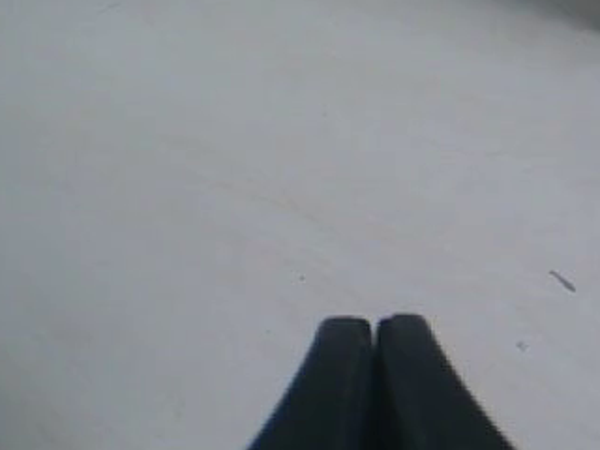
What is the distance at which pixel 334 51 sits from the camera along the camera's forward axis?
0.511 meters

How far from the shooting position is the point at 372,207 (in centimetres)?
45.9

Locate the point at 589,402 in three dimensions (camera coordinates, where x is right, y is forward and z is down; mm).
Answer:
(115, 371, 70)

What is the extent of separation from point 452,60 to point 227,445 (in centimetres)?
21.8

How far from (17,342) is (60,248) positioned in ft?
0.188

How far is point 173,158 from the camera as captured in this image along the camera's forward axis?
0.546m

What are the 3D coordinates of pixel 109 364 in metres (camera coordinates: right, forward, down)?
(-0.100, 0.511, 0.073)

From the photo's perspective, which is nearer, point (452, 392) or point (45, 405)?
point (452, 392)

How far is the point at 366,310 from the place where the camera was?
440mm

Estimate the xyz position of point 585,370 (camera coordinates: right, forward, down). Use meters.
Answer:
(0.115, 0.375, 0.058)

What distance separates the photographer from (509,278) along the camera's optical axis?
407 millimetres

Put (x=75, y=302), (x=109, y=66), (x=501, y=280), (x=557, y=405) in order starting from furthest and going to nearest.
(x=109, y=66) → (x=75, y=302) → (x=501, y=280) → (x=557, y=405)

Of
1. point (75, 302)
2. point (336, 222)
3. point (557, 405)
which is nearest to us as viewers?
point (557, 405)

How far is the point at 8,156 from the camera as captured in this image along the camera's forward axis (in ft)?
2.053

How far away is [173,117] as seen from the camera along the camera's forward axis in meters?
0.560

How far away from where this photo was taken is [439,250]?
1.413 ft

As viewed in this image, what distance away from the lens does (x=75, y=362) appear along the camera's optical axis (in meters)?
0.524

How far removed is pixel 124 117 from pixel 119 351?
153 millimetres

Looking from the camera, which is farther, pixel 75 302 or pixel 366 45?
pixel 75 302

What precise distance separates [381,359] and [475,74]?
1.218ft

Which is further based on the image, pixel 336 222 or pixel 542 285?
pixel 336 222

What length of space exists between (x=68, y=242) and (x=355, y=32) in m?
0.212

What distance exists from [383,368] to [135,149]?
480mm
